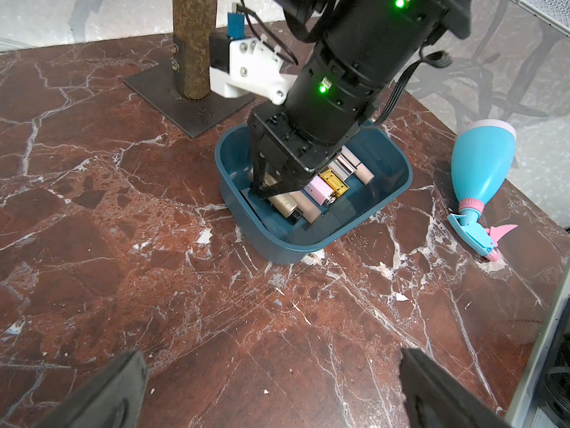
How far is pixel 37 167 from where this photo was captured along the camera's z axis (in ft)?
0.907

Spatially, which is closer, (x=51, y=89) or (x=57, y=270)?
(x=57, y=270)

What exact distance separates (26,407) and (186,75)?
0.369 m

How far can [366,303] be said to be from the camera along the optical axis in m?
0.316

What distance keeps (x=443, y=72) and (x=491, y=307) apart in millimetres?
491

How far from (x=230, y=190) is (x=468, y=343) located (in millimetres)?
330

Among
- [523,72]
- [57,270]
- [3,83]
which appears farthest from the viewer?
[523,72]

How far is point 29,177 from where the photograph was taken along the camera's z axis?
0.882 ft

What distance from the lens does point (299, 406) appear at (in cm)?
24.2

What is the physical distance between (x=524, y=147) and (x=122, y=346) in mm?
758

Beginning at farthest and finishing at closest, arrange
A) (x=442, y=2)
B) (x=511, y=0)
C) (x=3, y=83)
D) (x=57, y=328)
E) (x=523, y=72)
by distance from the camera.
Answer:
(x=523, y=72) > (x=511, y=0) > (x=3, y=83) > (x=57, y=328) > (x=442, y=2)

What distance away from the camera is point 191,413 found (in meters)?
0.214

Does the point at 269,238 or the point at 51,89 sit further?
the point at 51,89

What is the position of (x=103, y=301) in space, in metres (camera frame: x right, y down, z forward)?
(-0.169, 0.076, 0.234)

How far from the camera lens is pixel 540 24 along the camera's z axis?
0.488 metres

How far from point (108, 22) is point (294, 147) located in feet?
1.495

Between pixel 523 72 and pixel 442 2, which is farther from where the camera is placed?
pixel 523 72

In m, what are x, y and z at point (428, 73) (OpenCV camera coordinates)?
(0.335, -0.309, 0.639)

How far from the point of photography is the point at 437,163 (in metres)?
0.507

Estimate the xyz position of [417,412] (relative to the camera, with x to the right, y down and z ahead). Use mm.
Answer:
(42, 59, 86)

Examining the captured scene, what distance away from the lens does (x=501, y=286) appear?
15.56 inches

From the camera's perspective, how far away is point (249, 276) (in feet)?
0.948

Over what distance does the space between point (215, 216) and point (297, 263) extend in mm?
111
